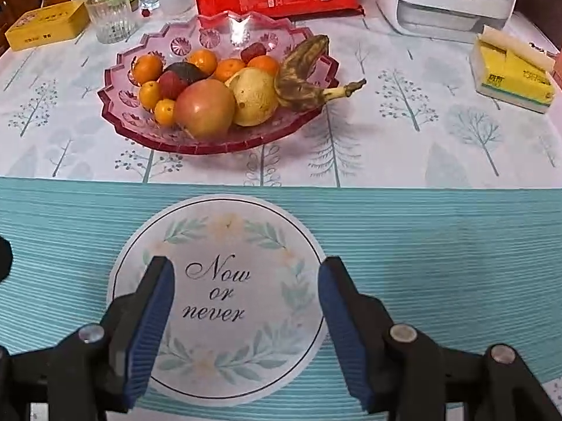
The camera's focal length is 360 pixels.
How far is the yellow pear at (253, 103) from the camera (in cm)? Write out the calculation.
Actual size ≈ 6.4 cm
Endpoints: (247, 67), (258, 125)
Size in pixels = √((258 − 247)² + (125 − 67)²) = 59 px
Distance = focal length × actual size ÷ size in pixels = 360 × 6.4 ÷ 59 = 39.1 cm
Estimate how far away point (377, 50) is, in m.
0.52
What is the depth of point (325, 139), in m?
0.41
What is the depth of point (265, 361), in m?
0.26
